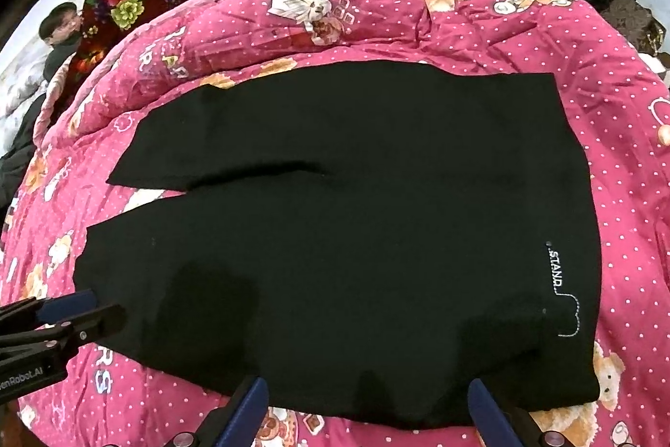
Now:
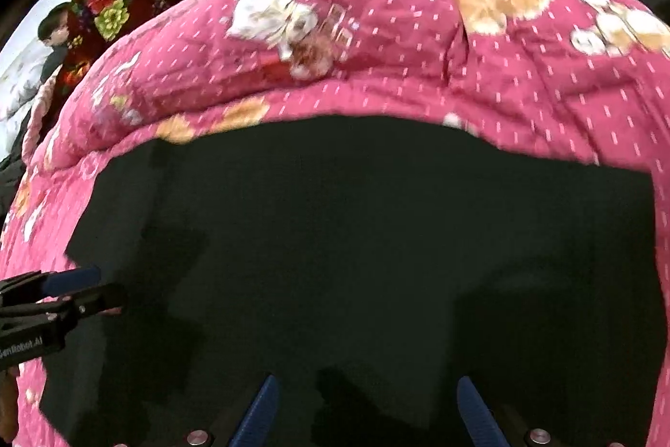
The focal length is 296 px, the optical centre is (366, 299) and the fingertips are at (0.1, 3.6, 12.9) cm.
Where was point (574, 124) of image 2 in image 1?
[501, 58]
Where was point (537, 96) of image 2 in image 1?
[477, 45]
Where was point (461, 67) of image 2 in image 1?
[427, 34]
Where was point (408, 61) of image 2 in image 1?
[392, 32]
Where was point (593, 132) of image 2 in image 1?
[513, 59]
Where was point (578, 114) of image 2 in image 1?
[503, 51]
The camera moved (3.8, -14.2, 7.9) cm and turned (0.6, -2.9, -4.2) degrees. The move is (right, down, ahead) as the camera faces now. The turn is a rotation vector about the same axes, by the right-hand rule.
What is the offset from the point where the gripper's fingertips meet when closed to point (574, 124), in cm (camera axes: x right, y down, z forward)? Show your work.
Same point in image 1: (501, 58)
Lens distortion: too large to triangulate
Estimated depth ≈ 15.1 cm
Right of the camera ≈ 15.6 cm
Down from the camera ≈ -13.1 cm
From the fingertips = (right, down, depth) − fingertips = (15.6, -13.1, 15.1) − (0.1, 3.6, 12.9) = (15.5, -16.7, 2.2) cm
Would closing now pinch that exact spot? no
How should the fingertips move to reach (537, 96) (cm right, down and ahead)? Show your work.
Same point in image 1: (477, 45)
Lens distortion: too large to triangulate
Estimated depth ≈ 15.9 cm
Right of the camera ≈ 13.3 cm
Down from the camera ≈ -15.7 cm
From the fingertips = (right, down, depth) − fingertips = (13.3, -15.7, 15.9) − (0.1, 3.6, 12.9) = (13.2, -19.3, 3.0) cm
Would closing now pinch that exact spot? no
